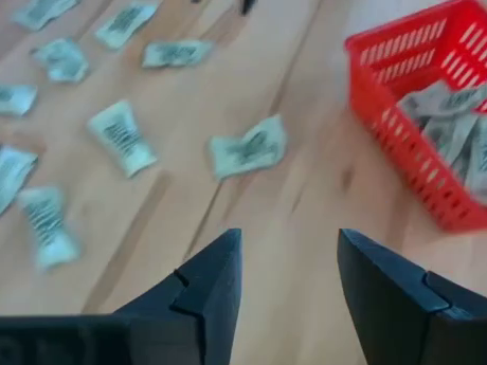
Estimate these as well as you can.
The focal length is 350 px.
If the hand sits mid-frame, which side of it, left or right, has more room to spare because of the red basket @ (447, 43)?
left

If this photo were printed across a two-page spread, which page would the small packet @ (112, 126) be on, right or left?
left

